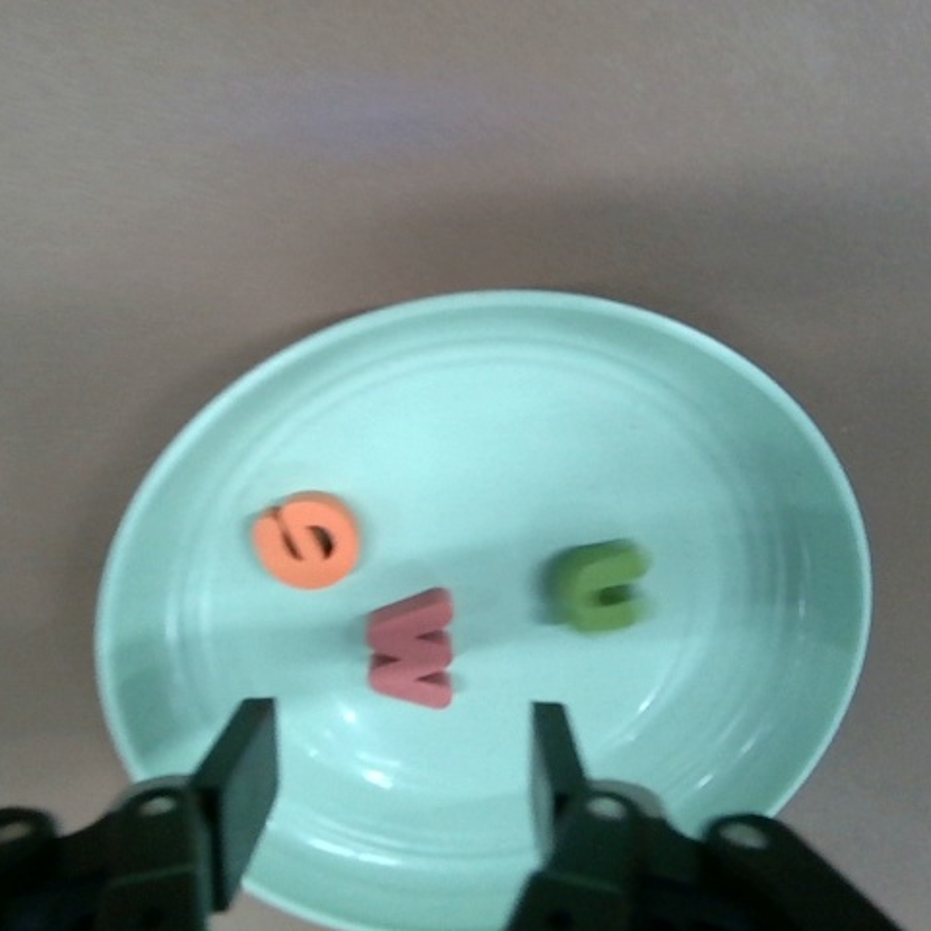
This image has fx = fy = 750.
Pointing the fingers straight at the green plate at column 705, row 447 calls for a shift of 7.5 centimeters to the right and 6.1 centimeters up.
Along where the gripper points, the separation between its tips and the green plate at column 705, row 447 is 3.6 centimeters.
